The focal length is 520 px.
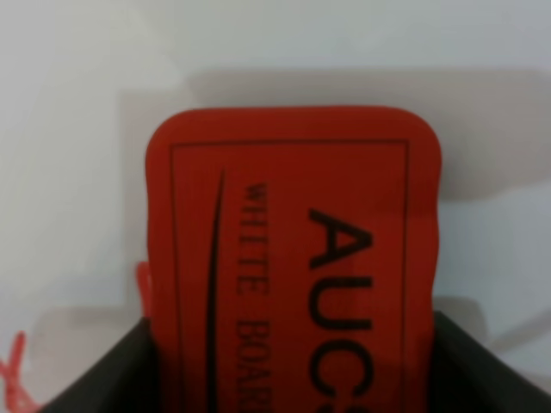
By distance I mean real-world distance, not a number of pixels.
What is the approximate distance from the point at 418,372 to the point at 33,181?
97 mm

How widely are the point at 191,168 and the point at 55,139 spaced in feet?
0.165

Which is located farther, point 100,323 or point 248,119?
point 100,323

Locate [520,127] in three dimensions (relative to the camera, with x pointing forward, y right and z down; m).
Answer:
(0.122, 0.057, -0.019)

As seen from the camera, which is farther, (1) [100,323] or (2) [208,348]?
(1) [100,323]

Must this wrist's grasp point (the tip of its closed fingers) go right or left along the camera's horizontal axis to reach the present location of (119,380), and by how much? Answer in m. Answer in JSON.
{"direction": "left", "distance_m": 0.030}

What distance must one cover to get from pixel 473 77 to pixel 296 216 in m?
0.059

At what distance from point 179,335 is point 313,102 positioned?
0.061m

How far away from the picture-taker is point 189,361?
0.318 feet

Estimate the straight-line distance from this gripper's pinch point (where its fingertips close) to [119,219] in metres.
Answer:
0.052

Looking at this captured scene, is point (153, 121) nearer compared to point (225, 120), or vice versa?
point (225, 120)

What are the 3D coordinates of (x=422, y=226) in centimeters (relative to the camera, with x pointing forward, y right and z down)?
(9.3, 2.6, 0.3)

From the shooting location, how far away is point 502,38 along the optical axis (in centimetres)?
11.9

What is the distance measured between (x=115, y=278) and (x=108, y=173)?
0.026 meters

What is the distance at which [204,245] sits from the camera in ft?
0.308

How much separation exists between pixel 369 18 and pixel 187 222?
2.53 inches

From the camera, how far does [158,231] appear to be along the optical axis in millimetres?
94

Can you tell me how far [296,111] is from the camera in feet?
0.299

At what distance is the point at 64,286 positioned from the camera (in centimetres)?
13.1

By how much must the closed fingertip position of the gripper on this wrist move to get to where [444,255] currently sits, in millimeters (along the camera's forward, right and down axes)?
(7, 37, -19)

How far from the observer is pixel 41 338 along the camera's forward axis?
0.436 ft

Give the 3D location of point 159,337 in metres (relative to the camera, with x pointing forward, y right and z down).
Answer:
(0.099, -0.022, 0.024)

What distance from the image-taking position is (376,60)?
120 millimetres

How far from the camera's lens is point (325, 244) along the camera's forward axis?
0.306ft
